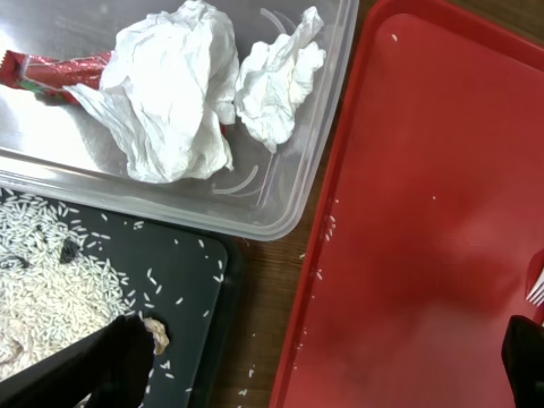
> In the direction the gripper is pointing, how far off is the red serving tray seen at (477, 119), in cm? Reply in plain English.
Roughly 26.8 centimetres.
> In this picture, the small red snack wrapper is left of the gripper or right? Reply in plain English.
That's left.
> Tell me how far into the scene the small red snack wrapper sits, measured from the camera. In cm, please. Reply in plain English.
The camera is 22.5 centimetres from the small red snack wrapper.
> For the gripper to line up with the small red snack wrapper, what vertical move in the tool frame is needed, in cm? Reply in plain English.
Approximately 4.6 centimetres up.
